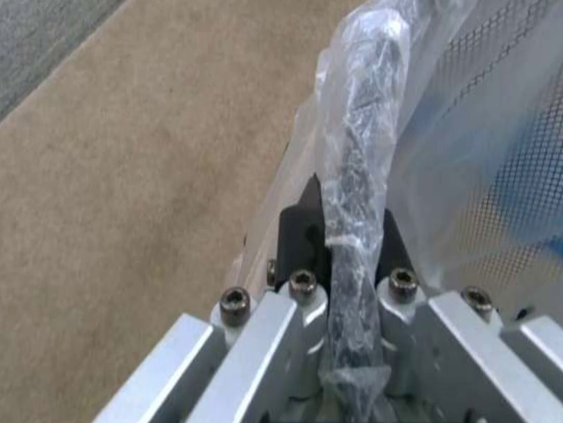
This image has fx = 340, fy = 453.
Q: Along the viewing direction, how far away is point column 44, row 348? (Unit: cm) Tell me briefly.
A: Point column 44, row 348 is at a depth of 39.9 centimeters.
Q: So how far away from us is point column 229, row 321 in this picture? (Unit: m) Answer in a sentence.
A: The z-distance from the camera to point column 229, row 321 is 0.095 meters.
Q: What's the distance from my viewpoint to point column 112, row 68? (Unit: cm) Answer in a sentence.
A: In this image, the depth of point column 112, row 68 is roughly 56.4 centimeters.
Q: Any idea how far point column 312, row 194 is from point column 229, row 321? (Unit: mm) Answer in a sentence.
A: Measured point to point, point column 312, row 194 and point column 229, row 321 are 48 millimeters apart.
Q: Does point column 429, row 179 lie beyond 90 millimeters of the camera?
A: yes
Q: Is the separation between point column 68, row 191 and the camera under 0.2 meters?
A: no
